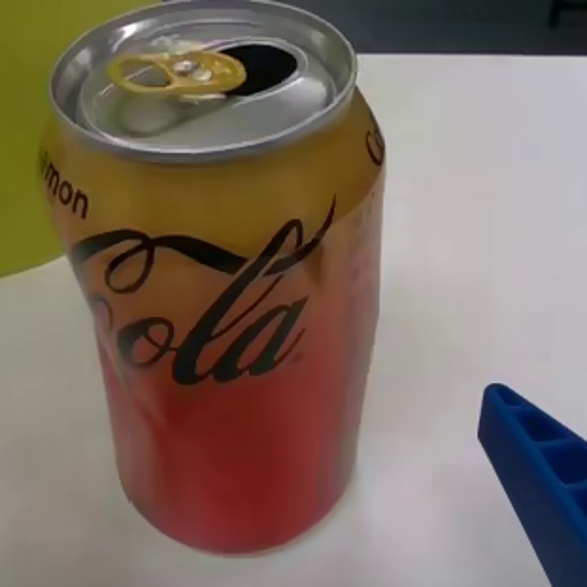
measured depth of the can (m) = 0.117
the can breadth (m) = 0.054
